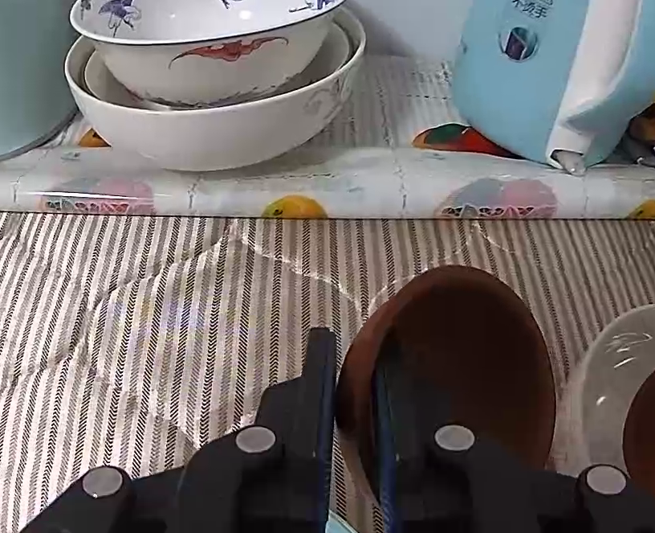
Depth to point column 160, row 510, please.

7 centimetres

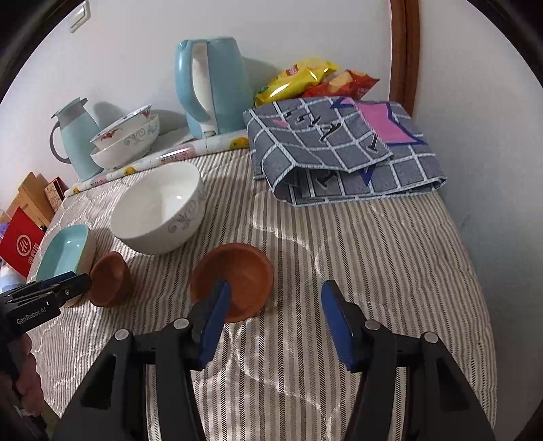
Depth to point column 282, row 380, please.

14 centimetres

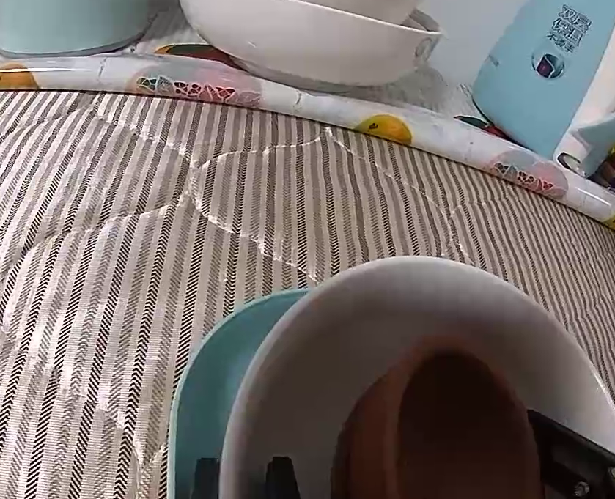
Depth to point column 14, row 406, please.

13 centimetres

